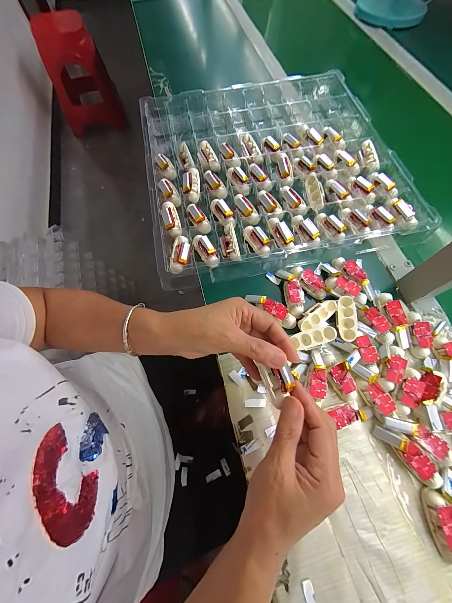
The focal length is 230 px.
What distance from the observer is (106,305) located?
11.28 inches

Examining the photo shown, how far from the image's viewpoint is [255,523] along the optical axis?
0.613 ft

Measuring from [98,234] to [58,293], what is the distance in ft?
4.121

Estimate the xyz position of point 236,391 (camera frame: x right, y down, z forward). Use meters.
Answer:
(0.014, 0.121, 0.310)

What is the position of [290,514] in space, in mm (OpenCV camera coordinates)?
(50, 165, 179)

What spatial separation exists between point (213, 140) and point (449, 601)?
2.323 ft

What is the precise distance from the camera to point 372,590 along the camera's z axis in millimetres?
236

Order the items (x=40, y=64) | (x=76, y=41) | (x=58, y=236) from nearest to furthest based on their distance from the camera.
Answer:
1. (x=58, y=236)
2. (x=76, y=41)
3. (x=40, y=64)

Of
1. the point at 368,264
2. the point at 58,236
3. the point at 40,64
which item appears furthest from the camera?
the point at 40,64

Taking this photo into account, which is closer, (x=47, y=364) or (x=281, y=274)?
(x=47, y=364)

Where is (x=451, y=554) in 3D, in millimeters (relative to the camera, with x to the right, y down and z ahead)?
(234, 262, 240)

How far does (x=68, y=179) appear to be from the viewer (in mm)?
1552

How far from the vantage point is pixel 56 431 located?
0.224 metres

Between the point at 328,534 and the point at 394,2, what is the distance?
4.167 ft

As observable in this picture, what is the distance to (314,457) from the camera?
0.193 m

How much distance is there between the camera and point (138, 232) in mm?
1405

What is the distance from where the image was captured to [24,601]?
0.501 ft

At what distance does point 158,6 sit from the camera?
2.623ft

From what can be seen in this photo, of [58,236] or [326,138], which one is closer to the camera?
[326,138]

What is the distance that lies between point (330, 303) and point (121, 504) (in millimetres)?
362

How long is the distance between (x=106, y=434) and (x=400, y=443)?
0.343 m

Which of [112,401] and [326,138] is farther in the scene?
[326,138]

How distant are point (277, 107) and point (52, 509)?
28.65 inches
